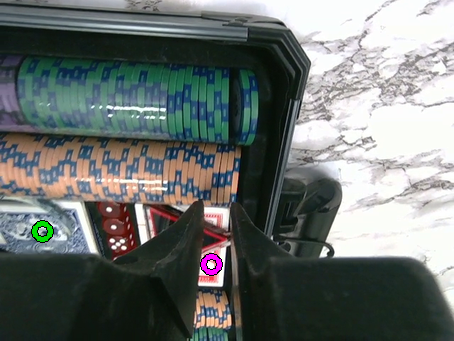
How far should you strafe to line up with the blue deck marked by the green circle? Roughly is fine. Left 5 inches
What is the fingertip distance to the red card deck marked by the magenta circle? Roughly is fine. Roughly 4 inches
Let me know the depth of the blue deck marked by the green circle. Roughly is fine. Roughly 8 inches
